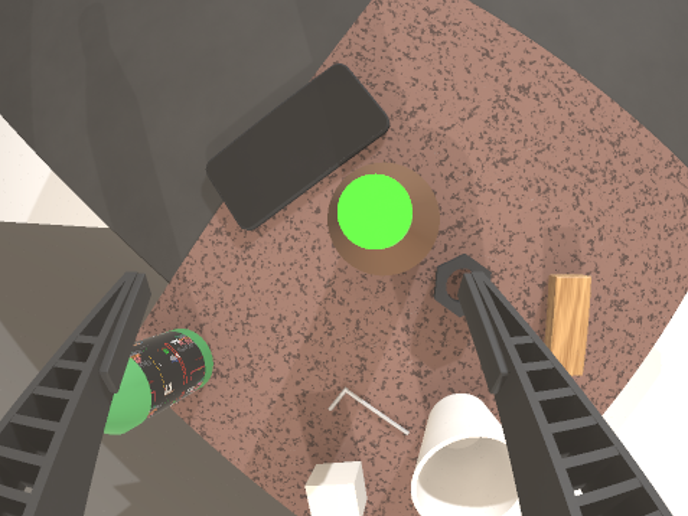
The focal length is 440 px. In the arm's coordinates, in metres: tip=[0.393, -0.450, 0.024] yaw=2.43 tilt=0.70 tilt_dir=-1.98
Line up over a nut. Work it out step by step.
Nut: at (446, 273)
Where the gripper would land, going straight down: (358, 266)
Gap right in the picture ≈ 0.050 m
Gap up in the picture ≈ -0.009 m
Picture right, in the arm's axes = (cos(yaw), sin(yaw)) = (cos(2.43), sin(2.43)) = (-0.757, 0.653)
Picture up, in the arm's axes = (-sin(yaw), cos(yaw)) = (-0.653, -0.757)
Move = gap right * picture right + gap up * picture up = 0.050 * (-0.757, 0.653) + (-0.009) * (-0.653, -0.757) = (-0.032, 0.039) m
Target = tip + move = (0.393, -0.450) + (-0.032, 0.039) = (0.361, -0.411) m
Distance to move = sqrt((-0.032)^2 + 0.039^2) = 0.050 m
Already lined up (within 0.02 m)? 0.050 >= 0.02, so no
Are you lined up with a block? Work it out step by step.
Block: at (569, 320)
Where the gripper would land, going straight down: (358, 266)
Gap right in the picture ≈ 0.143 m
Gap up in the picture ≈ -0.045 m
Picture right, in the arm's axes = (cos(yaw), sin(yaw)) = (cos(2.43), sin(2.43)) = (-0.757, 0.653)
Picture up, in the arm's axes = (-sin(yaw), cos(yaw)) = (-0.653, -0.757)
Move = gap right * picture right + gap up * picture up = 0.143 * (-0.757, 0.653) + (-0.045) * (-0.653, -0.757) = (-0.079, 0.127) m
Target = tip + move = (0.393, -0.450) + (-0.079, 0.127) = (0.314, -0.323) m
Distance to move = sqrt((-0.079)^2 + 0.127^2) = 0.150 m
Lined up (within 0.02 m)? 0.150 >= 0.02, so no
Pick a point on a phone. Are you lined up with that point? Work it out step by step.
Phone: at (296, 146)
Where the gripper would land, going straight down: (358, 266)
Gap right in the picture ≈ -0.060 m
Gap up in the picture ≈ 0.087 m
Picture right, in the arm's axes = (cos(yaw), sin(yaw)) = (cos(2.43), sin(2.43)) = (-0.757, 0.653)
Picture up, in the arm's axes = (-sin(yaw), cos(yaw)) = (-0.653, -0.757)
Move = gap right * picture right + gap up * picture up = -0.060 * (-0.757, 0.653) + 0.087 * (-0.653, -0.757) = (-0.011, -0.105) m
Target = tip + move = (0.393, -0.450) + (-0.011, -0.105) = (0.382, -0.555) m
Distance to move = sqrt((-0.011)^2 + (-0.105)^2) = 0.106 m
Lined up (within 0.02 m)? 0.106 >= 0.02, so no
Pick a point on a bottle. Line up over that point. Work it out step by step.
Bottle: at (384, 218)
Where the gripper would land, going straight down: (358, 266)
Gap right in the picture ≈ 0.016 m
Gap up in the picture ≈ 0.021 m
Picture right, in the arm's axes = (cos(yaw), sin(yaw)) = (cos(2.43), sin(2.43)) = (-0.757, 0.653)
Picture up, in the arm's axes = (-sin(yaw), cos(yaw)) = (-0.653, -0.757)
Move = gap right * picture right + gap up * picture up = 0.016 * (-0.757, 0.653) + 0.021 * (-0.653, -0.757) = (-0.026, -0.005) m
Target = tip + move = (0.393, -0.450) + (-0.026, -0.005) = (0.367, -0.455) m
Distance to move = sqrt((-0.026)^2 + (-0.005)^2) = 0.026 m
Already lined up (within 0.02 m)? 0.026 >= 0.02, so no
